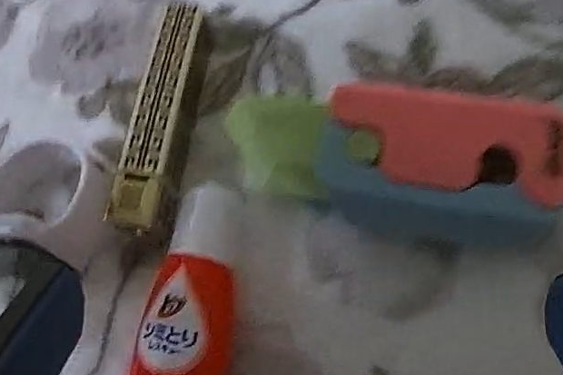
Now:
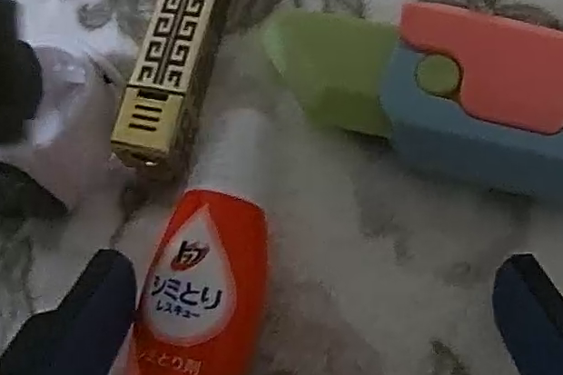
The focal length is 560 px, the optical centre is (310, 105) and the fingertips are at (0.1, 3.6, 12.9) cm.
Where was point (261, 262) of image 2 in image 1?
[229, 307]
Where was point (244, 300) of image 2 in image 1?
[216, 338]
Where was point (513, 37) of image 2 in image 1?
[427, 107]
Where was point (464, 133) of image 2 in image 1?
[387, 196]
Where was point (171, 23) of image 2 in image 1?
[147, 114]
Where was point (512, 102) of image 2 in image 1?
[426, 165]
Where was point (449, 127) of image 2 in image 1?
[374, 191]
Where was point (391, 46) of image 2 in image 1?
[325, 125]
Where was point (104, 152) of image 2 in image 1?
[103, 225]
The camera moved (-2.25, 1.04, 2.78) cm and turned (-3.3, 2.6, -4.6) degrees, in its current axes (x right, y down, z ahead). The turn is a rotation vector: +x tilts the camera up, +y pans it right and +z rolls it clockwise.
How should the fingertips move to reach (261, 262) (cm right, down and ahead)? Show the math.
Match in image 1: (229, 307)
Lens distortion: too large to triangulate
Depth by eye ≈ 11.8 cm
Right of the camera = (x - centre x) · depth / focal length = (261 - 310) · 11.8 / 560 = -1.0 cm
Down from the camera = (y - centre y) · depth / focal length = (262 - 105) · 11.8 / 560 = 3.3 cm
Offset = (right, down, depth) - fingertips = (-1.0, 3.3, 11.8) - (0.1, 3.6, 12.9) = (-1.1, -0.3, -1.1) cm
Between the fingers? yes
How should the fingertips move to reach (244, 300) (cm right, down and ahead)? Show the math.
Match in image 1: (216, 338)
Lens distortion: too large to triangulate
Depth by eye ≈ 11.1 cm
Right of the camera ≈ -1.4 cm
Down from the camera ≈ 4.0 cm
Offset = (right, down, depth) - fingertips = (-1.4, 4.0, 11.1) - (0.1, 3.6, 12.9) = (-1.5, 0.4, -1.8) cm
Between the fingers? yes
